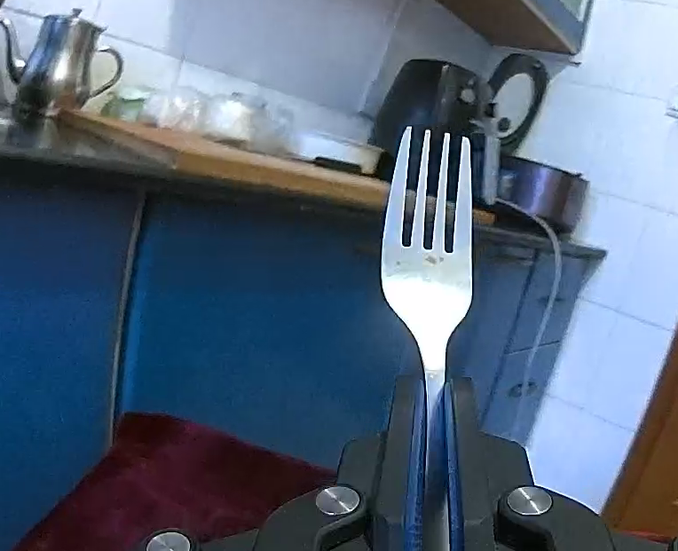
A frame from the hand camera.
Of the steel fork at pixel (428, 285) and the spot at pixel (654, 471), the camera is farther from the spot at pixel (654, 471).
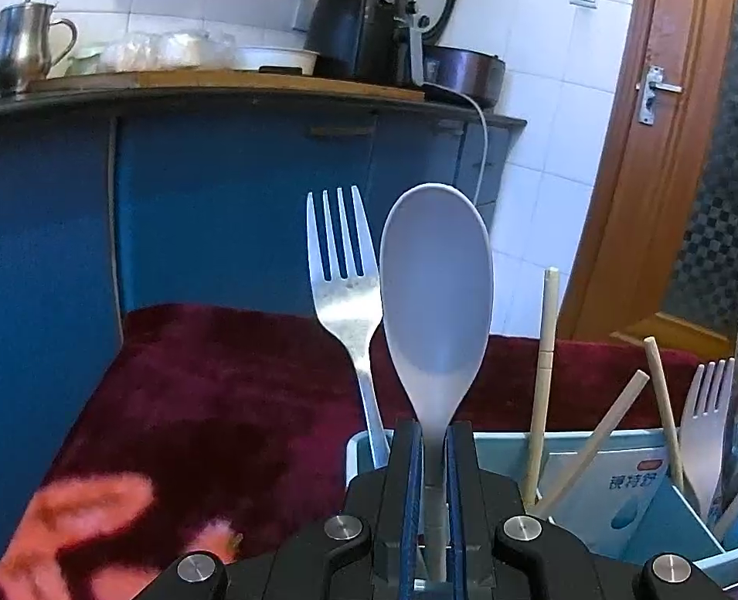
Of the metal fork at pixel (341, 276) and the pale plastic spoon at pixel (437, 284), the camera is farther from the metal fork.
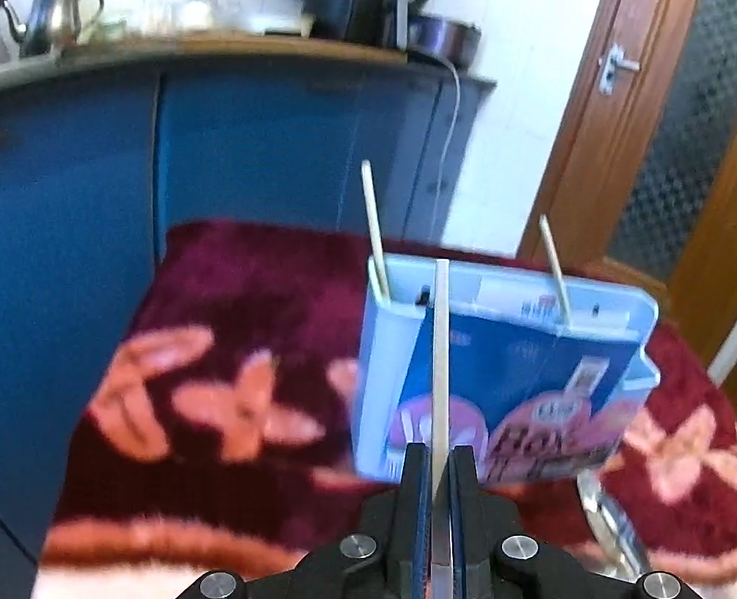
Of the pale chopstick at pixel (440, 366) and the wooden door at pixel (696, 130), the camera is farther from the wooden door.
